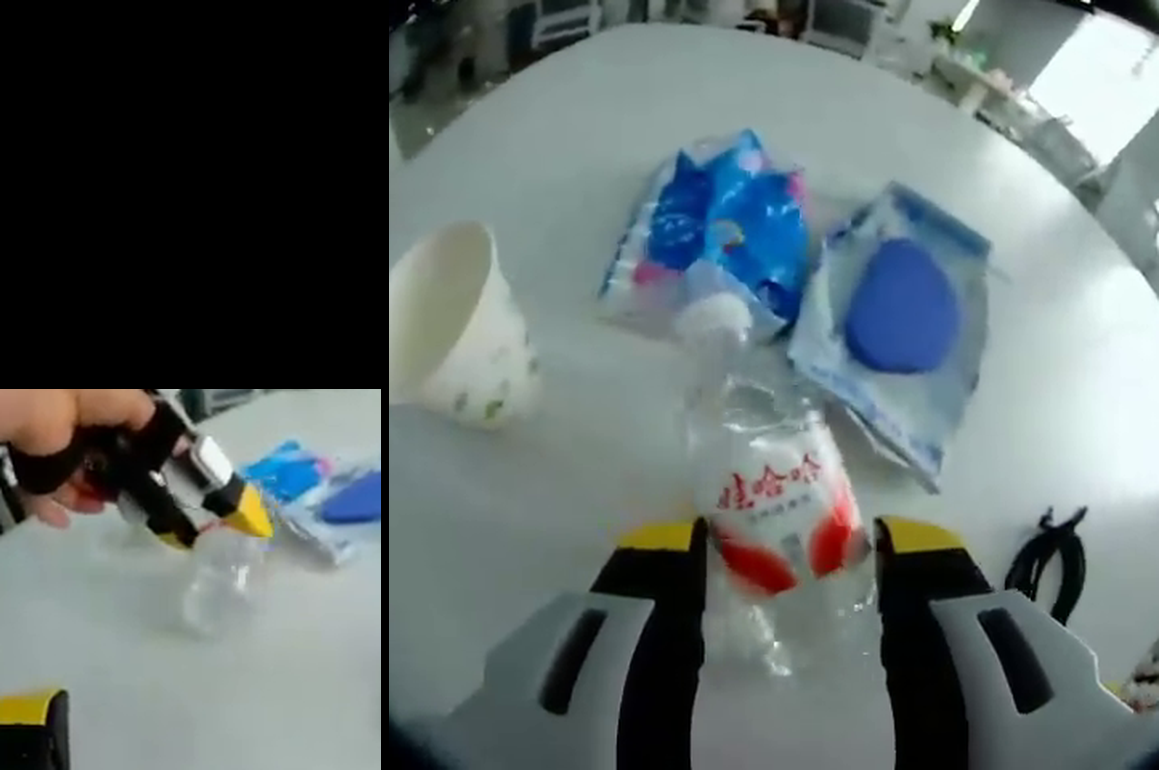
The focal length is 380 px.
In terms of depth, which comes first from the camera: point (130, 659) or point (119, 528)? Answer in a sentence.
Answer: Point (130, 659) and point (119, 528) differ in depth, and the closer of them is point (130, 659).
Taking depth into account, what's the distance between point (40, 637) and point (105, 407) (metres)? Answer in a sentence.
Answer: Point (105, 407) lies at a distance from point (40, 637) of about 0.234 m.
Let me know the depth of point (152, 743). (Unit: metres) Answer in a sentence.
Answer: Seen from the camera, point (152, 743) lies at a depth of 0.213 m.
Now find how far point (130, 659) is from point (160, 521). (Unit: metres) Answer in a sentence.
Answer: Going straight from point (160, 521) to point (130, 659) covers 0.108 m.
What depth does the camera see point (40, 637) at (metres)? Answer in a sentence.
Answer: Looking through the camera, point (40, 637) is about 0.345 m away.
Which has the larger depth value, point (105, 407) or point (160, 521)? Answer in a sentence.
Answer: Depth comparison of point (105, 407) and point (160, 521): the farther is point (160, 521).
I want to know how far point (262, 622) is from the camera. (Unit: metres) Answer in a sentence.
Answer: The z-distance from the camera to point (262, 622) is 0.271 m.
